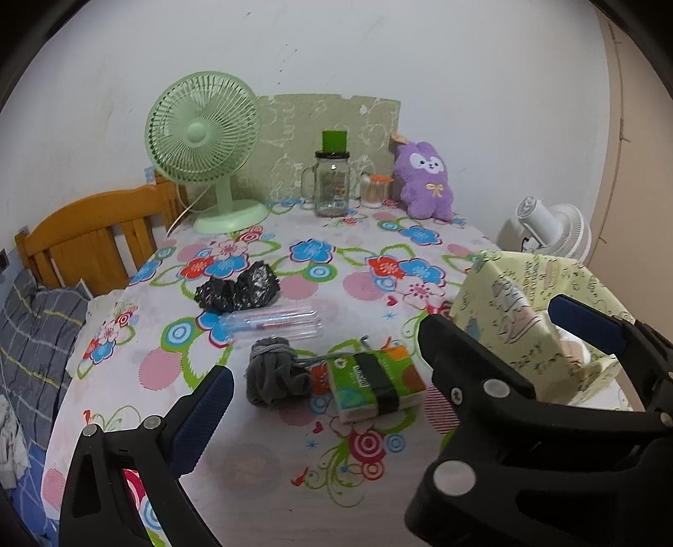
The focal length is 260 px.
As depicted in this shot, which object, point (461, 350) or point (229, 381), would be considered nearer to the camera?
point (461, 350)

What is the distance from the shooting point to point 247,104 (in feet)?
1.058

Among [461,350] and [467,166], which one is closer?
[461,350]

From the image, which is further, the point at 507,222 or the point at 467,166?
the point at 507,222

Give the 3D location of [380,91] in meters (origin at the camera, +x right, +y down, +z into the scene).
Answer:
(0.102, -0.505, 0.496)

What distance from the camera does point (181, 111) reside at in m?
0.283

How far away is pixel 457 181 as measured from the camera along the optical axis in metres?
0.666

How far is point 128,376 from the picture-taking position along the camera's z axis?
0.657 ft

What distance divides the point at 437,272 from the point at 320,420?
0.284 metres

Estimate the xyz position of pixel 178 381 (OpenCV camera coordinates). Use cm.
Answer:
(-15.8, 8.5, 20.8)

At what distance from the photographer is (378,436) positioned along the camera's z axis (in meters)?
0.181

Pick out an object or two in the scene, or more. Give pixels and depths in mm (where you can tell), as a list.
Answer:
- green-and-orange tissue pack (368, 385): 195 mm
- wooden chair (97, 244)
- clear plastic tube (274, 324)
- small orange-lidded jar (374, 192): 581 mm
- purple plush bunny (427, 185): 533 mm
- grey rolled sock (274, 377): 188 mm

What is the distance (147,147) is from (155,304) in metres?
0.292

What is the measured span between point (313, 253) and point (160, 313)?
0.250m

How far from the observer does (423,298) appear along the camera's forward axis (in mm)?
325

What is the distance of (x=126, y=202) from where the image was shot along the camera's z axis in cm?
50.2

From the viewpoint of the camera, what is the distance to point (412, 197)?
0.550 metres

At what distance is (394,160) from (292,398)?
2.058 ft
